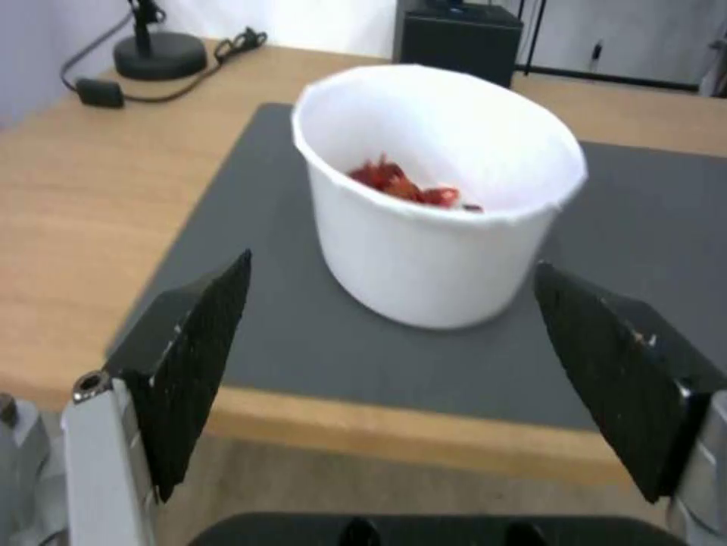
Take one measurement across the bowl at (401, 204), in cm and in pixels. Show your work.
True size: about 22.4 cm
Endpoints: (348, 291), (478, 79)
Size in pixels = sqrt((478 - 348)^2 + (291 - 79)^2) = 249 px
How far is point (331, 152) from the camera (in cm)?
35.2
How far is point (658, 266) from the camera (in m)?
0.359
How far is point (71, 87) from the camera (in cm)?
49.9
